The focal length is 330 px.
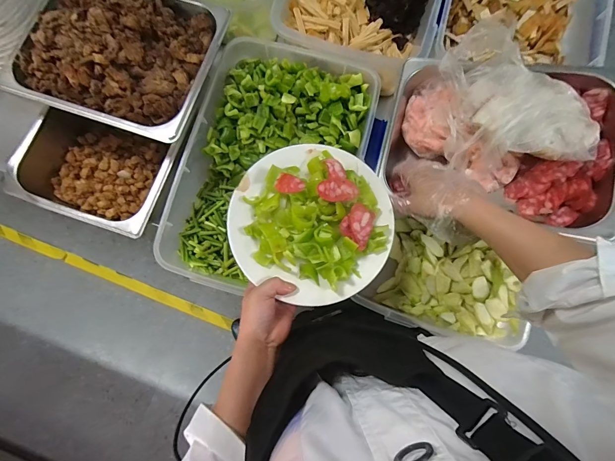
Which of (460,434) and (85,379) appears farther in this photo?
(85,379)

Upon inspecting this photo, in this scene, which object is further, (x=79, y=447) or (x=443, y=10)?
(x=79, y=447)

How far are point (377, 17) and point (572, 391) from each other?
2.320ft

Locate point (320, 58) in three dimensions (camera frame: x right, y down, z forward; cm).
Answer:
(2.3, -30.2, 57.8)

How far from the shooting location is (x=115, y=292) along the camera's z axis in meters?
1.408

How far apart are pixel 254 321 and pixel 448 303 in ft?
1.048

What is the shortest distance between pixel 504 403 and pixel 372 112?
1.484 ft

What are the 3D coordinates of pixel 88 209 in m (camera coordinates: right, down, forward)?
(-0.394, -0.037, 0.591)

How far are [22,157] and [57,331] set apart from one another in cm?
113.0

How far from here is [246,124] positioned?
1.870 feet

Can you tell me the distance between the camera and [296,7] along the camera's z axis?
1.971 feet

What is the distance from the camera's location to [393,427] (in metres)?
0.215

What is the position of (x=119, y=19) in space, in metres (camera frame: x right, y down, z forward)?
(-0.305, -0.344, 0.534)

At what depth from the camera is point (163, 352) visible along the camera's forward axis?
4.594 ft

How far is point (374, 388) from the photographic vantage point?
0.855 feet

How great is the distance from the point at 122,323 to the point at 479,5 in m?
1.572

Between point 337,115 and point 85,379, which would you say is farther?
point 85,379

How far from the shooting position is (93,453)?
134.5cm

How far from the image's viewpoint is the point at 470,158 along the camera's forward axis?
53.3 centimetres

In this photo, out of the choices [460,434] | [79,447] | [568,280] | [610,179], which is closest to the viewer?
[460,434]

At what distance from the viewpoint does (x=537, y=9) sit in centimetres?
62.3

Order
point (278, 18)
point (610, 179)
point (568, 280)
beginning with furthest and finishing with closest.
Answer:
point (278, 18)
point (610, 179)
point (568, 280)

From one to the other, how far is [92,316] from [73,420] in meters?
0.404
